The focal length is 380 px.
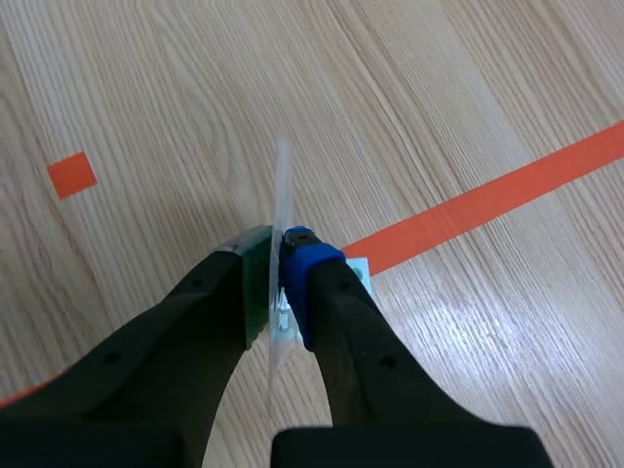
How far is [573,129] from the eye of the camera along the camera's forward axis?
0.238 metres

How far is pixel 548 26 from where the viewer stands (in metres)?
0.255

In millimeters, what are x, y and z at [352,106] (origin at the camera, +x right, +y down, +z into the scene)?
(20, -74, 226)

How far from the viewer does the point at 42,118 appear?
205 mm

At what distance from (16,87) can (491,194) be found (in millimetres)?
274

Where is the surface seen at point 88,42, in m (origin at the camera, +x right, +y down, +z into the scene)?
(-0.133, -0.110, 0.218)

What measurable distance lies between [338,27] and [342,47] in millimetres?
14

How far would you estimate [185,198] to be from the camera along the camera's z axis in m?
0.203

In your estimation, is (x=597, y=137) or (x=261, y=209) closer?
(x=261, y=209)

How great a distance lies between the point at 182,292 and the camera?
0.089 metres

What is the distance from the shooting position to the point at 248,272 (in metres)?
0.112

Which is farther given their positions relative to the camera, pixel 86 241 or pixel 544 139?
pixel 544 139

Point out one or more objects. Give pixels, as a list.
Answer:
- leaf card (279,210)

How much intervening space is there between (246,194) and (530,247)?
0.163 m

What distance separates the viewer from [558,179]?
0.748 feet

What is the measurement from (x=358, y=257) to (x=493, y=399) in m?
0.101

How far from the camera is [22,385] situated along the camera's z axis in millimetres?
174

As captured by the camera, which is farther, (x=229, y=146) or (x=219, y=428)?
(x=229, y=146)
